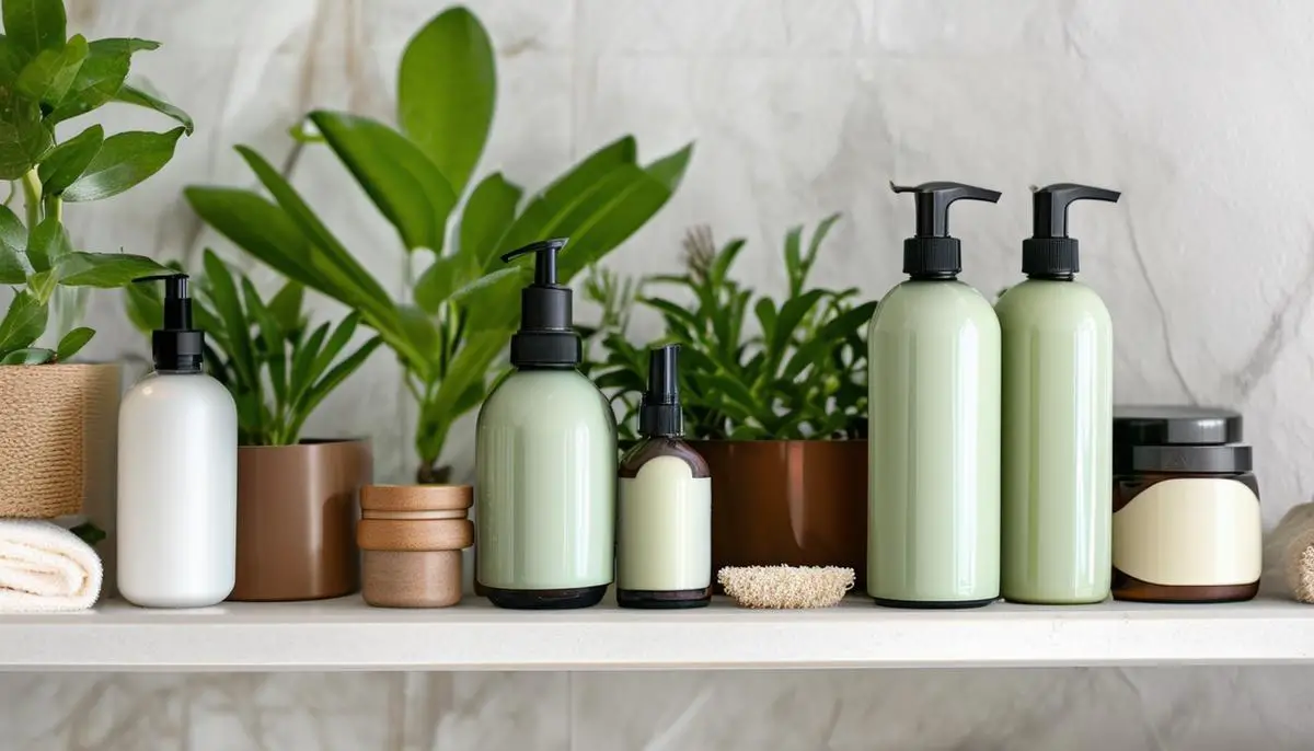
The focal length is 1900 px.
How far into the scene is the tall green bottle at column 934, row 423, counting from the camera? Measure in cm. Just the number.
99.0

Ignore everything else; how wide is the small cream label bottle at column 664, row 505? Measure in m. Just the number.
0.049

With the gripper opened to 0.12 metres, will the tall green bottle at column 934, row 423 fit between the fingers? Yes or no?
Yes

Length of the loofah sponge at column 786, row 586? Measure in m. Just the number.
0.072

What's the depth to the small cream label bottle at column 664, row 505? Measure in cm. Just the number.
100.2

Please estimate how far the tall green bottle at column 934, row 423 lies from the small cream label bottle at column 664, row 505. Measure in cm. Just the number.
14.8

